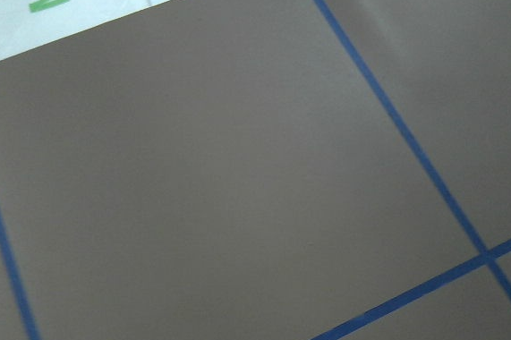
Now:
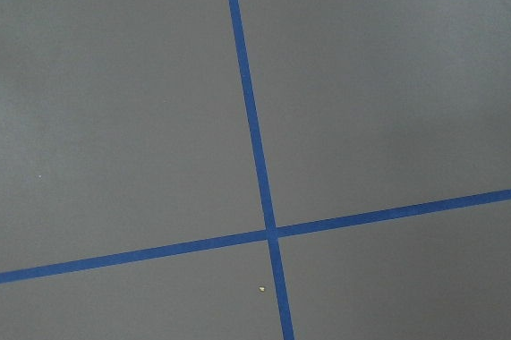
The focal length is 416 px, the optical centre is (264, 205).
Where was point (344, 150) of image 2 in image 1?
[155, 333]
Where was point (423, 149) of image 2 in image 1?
[239, 307]
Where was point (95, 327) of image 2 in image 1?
out of view
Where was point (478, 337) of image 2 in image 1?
out of view
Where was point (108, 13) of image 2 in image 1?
out of view
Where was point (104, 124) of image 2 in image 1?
out of view
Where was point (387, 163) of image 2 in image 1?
[205, 334]
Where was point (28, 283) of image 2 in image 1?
out of view
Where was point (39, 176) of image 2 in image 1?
out of view
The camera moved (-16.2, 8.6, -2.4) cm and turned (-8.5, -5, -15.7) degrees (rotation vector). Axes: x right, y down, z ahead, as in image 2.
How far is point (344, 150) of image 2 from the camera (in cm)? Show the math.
Same point in image 1: (155, 333)
Lens distortion: small
Corrected for the turn = (155, 333) rotated by (8.5, 5, 15.7) degrees = (174, 239)
Shift in x = 174 − 344 = -170 px
Pixels from centre = 174 − 264 = -90 px
Depth = (focal length × move right − pixels from centre × move ahead) ÷ shift = (416 × (-16.2) − (-90) × (-2.4)) ÷ (-170) = (-6739.2 − 216) ÷ (-170) = -6955.2 ÷ (-170) = 40.9 cm
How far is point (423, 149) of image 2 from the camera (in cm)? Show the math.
Same point in image 1: (239, 307)
Lens distortion: small
Corrected for the turn = (239, 307) rotated by (8.5, 5, 15.7) degrees = (257, 239)
Shift in x = 257 − 423 = -166 px
Pixels from centre = 257 − 264 = -7 px
Depth = (focal length × move right − pixels from centre × move ahead) ÷ shift = (416 × (-16.2) − (-7) × (-2.4)) ÷ (-166) = (-6739.2 − 16.8) ÷ (-166) = -6756 ÷ (-166) = 40.7 cm
